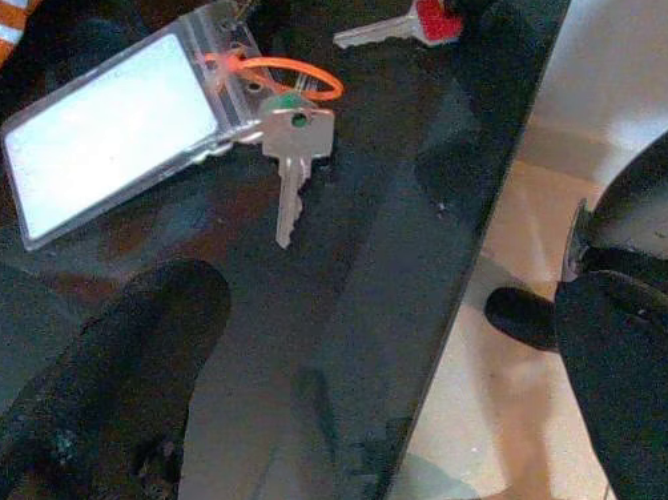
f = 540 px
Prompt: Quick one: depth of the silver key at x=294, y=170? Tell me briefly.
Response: About 0.184 meters.

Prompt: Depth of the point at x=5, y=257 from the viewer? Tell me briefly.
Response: Roughly 0.200 meters.

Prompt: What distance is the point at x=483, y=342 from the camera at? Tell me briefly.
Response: Looks like 0.817 meters.

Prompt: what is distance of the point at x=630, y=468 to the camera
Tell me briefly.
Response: Roughly 0.075 meters from the viewpoint.

